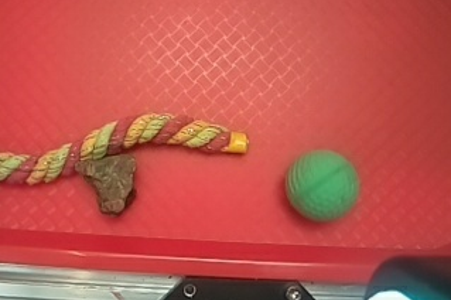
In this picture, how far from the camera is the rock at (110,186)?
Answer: Its depth is about 26.6 cm.
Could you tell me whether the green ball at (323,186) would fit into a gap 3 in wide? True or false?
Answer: True.
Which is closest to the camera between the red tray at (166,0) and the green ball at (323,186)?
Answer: The green ball, I think.
